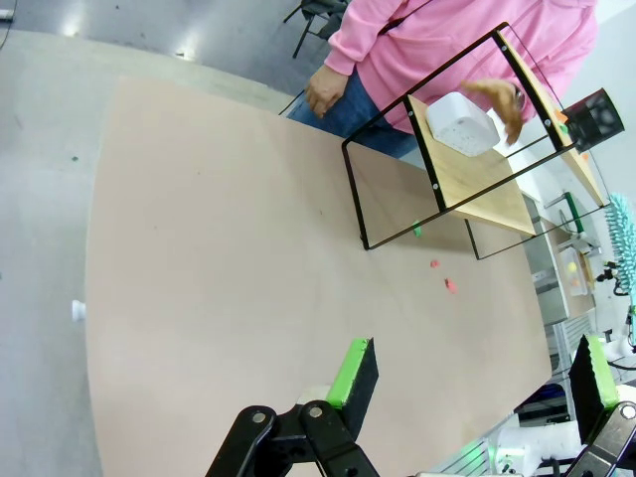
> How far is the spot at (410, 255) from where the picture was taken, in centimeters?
71.8
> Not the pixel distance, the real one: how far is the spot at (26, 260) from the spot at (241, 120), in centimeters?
84.1
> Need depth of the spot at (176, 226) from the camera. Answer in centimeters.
44.6
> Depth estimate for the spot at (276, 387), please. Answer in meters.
0.467
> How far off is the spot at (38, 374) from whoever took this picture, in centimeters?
75.5
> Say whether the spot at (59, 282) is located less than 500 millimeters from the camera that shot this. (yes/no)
No.
